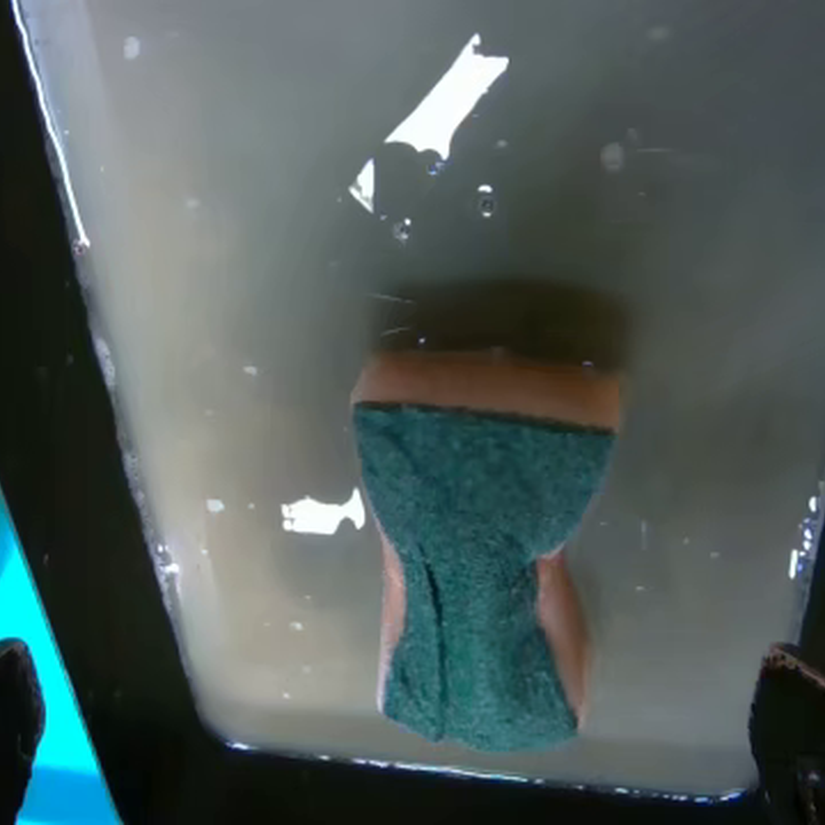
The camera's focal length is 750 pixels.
Operator: Does the end effector need a leftward or rightward shift to align with the green sponge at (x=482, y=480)?
Robot: I'd say right.
Operator: how far do the fingers have to go forward to get to the green sponge
Round it.
Robot: About 6 centimetres.
